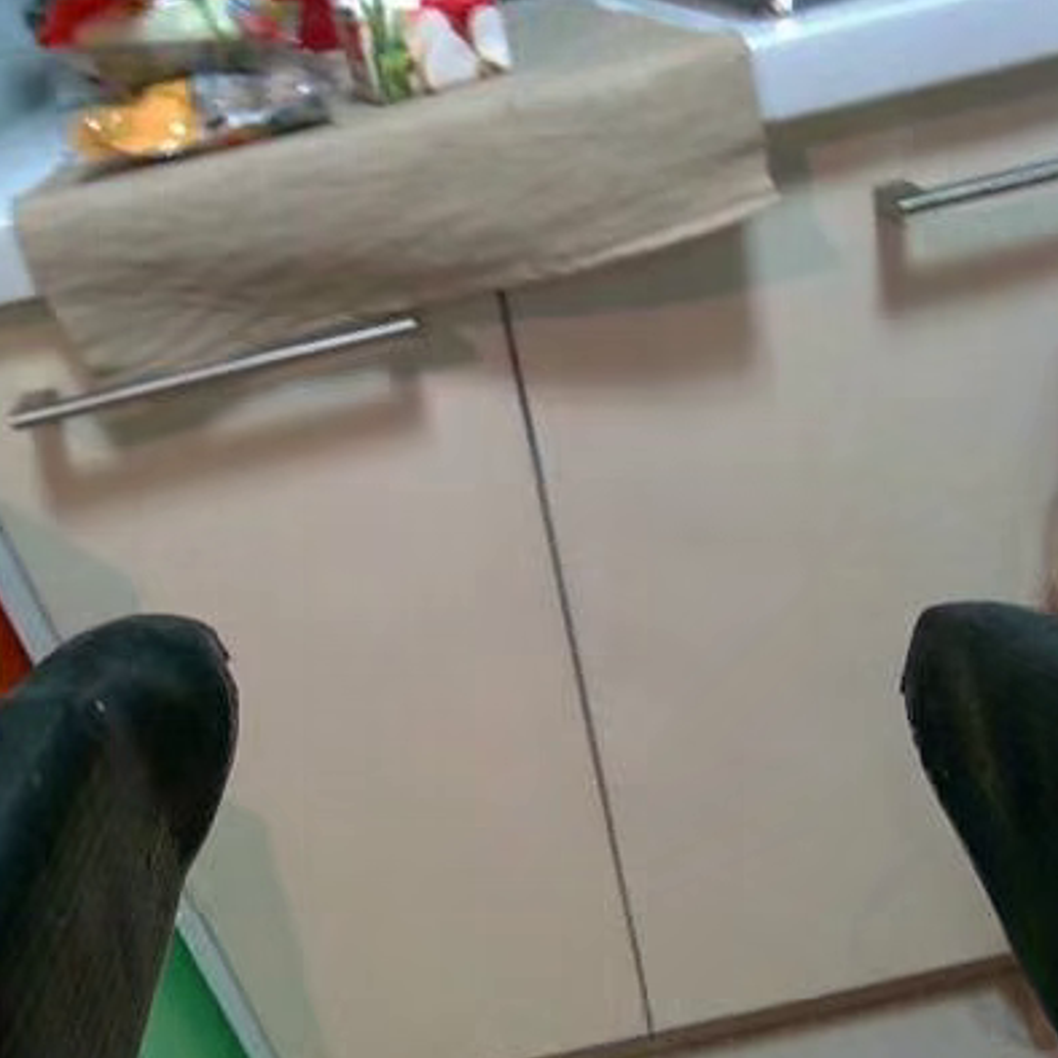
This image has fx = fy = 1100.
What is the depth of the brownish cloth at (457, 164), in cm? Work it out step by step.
True size ≈ 32.8 cm
Edge pixels: (37, 292), (751, 76)
Apparent size = √((751 - 37)² + (292 - 76)²) = 746 px
Depth = focal length · true size / apparent size = 1100 · 32.8 / 746 = 48.4 cm
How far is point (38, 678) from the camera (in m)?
0.08
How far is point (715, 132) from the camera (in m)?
0.48
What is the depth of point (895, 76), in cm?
49.0
